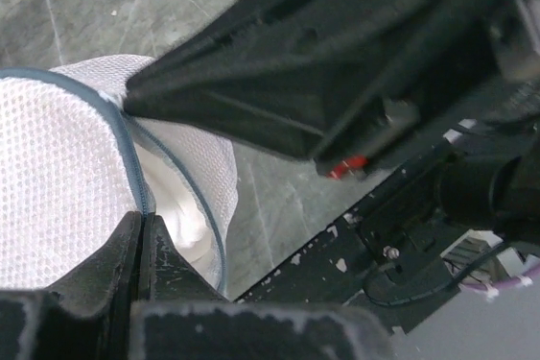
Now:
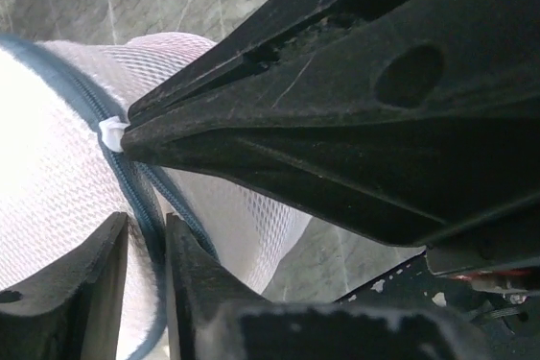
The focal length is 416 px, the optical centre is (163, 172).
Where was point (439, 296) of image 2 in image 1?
[341, 262]
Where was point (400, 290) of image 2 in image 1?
[312, 262]
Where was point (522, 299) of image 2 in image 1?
[396, 253]
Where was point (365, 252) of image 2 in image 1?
[284, 233]
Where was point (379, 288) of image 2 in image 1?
[297, 261]
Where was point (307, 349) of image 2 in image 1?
on the gripper
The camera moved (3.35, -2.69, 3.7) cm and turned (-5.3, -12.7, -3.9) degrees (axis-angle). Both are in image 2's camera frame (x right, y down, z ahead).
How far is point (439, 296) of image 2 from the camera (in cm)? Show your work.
Match in image 1: (341, 262)
Lens distortion: small
With the camera's turn undone = (341, 262) rotated by (5.3, 12.7, 3.9) degrees = (453, 248)
Parallax in y = 248 - 296 = -48 px
Pixels from centre = 248 - 172 = 76 px
Depth = (focal length * move down - pixels from centre * move ahead) / parallax = (416 * (-2.69) - 76 * 3.7) / (-48) = (-1119.04 - 281.2) / (-48) = -1400.24 / (-48) = 29.2 cm
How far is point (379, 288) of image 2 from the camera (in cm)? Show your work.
Match in image 1: (297, 261)
Lens distortion: small
With the camera's turn undone = (297, 261) rotated by (5.3, 12.7, 3.9) degrees = (399, 241)
Parallax in y = 241 - 288 = -47 px
Pixels from centre = 241 - 172 = 69 px
Depth = (focal length * move down - pixels from centre * move ahead) / parallax = (416 * (-2.69) - 69 * 3.7) / (-47) = (-1119.04 - 255.3) / (-47) = -1374.34 / (-47) = 29.2 cm
